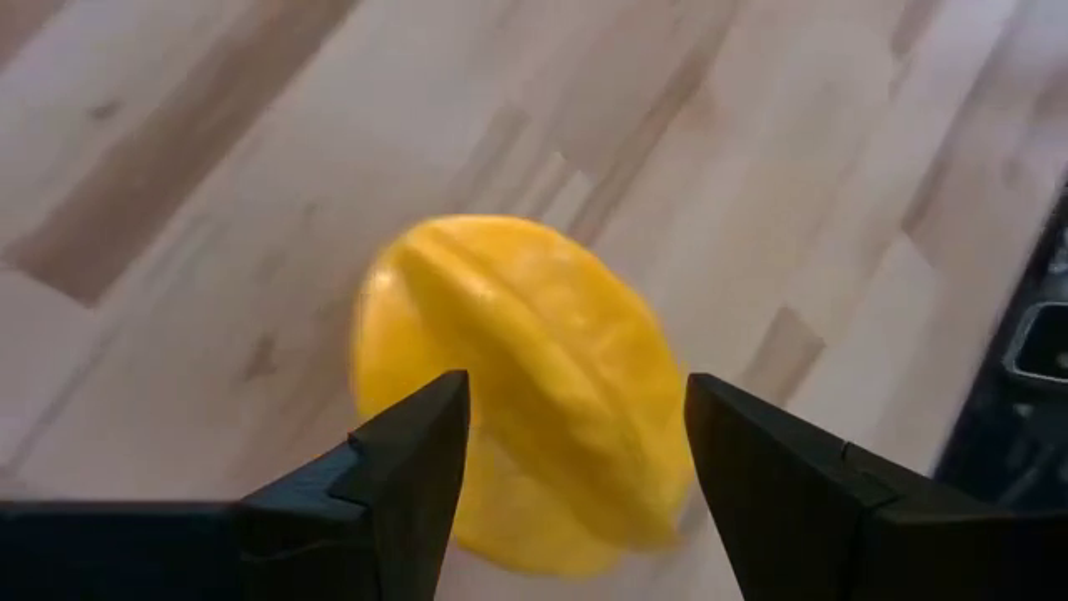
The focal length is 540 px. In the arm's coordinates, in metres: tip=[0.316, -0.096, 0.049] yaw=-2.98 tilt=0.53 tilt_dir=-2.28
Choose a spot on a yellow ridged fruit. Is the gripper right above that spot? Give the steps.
Yellow ridged fruit: at (491, 301)
Going straight down, the gripper lands at: (544, 383)
Error right in the image ≈ -0.010 m
Error up in the image ≈ 0.020 m
Image right, in the arm's axes = (cos(yaw), sin(yaw)) = (cos(-2.98), sin(-2.98)) = (-0.987, -0.161)
Image up, in the arm's axes = (-sin(yaw), cos(yaw)) = (0.161, -0.987)
Move = error right × image right + error up × image up = -0.010 × (-0.987, -0.161) + 0.020 × (0.161, -0.987) = (0.013, -0.018) m
Goal = tip + move = (0.316, -0.096) + (0.013, -0.018) = (0.329, -0.114) m
Distance to move = √(0.013² + (-0.018)²) = 0.022 m
Lined up (within 0.02 m)? 0.022 ≥ 0.02, so no
